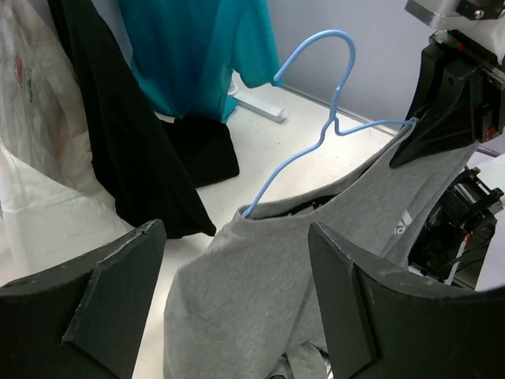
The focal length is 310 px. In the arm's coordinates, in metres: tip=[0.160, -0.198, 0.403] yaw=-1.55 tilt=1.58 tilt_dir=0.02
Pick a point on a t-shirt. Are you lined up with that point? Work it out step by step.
T-shirt: pixel (242, 308)
Where the gripper would land if it went straight down: (240, 362)
Gap right in the image ≈ 0.002 m
Gap up in the image ≈ 0.046 m
Image right, in the arm's axes = (cos(yaw), sin(yaw)) = (cos(-1.55), sin(-1.55)) = (0.021, -1.000)
Image up, in the arm's axes = (-sin(yaw), cos(yaw)) = (1.000, 0.021)
Move = gap right × image right + gap up × image up = 0.002 × (0.021, -1.000) + 0.046 × (1.000, 0.021) = (0.046, -0.001) m
New position = tip + move = (0.160, -0.198) + (0.046, -0.001) = (0.206, -0.199) m
Length of the move = √(0.046² + (-0.001)²) = 0.046 m
Lined up (within 0.02 m)? 0.046 ≥ 0.02, so no
